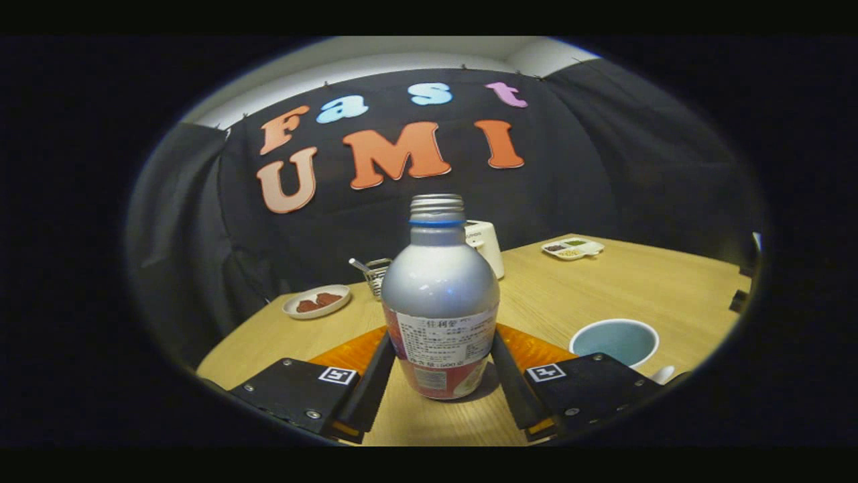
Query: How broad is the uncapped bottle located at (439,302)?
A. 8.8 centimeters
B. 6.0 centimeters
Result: B
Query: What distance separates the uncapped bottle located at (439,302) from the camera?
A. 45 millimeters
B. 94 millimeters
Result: B
